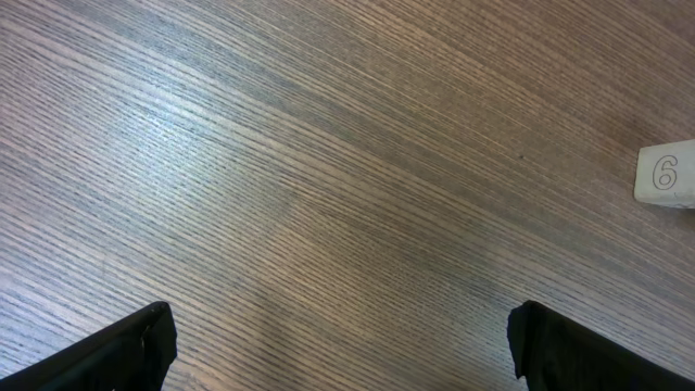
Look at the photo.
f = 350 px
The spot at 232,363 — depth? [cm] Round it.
~16cm
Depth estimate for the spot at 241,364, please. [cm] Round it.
~16cm
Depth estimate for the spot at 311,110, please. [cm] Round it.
~17cm
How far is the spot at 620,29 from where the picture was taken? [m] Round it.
~0.20m
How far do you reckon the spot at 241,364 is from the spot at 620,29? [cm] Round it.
~27cm
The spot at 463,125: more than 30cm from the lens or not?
No
